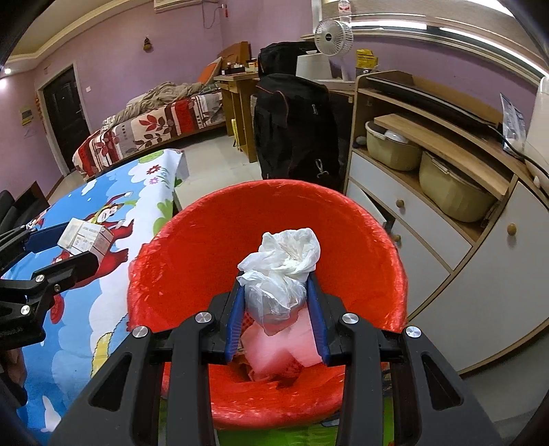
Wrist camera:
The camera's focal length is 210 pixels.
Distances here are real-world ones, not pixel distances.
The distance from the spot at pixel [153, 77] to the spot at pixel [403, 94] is 368.3 centimeters.
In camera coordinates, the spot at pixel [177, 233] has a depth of 23.3 centimeters.
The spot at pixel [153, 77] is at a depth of 235.4 centimeters.
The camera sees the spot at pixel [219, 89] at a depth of 193.1 centimeters.
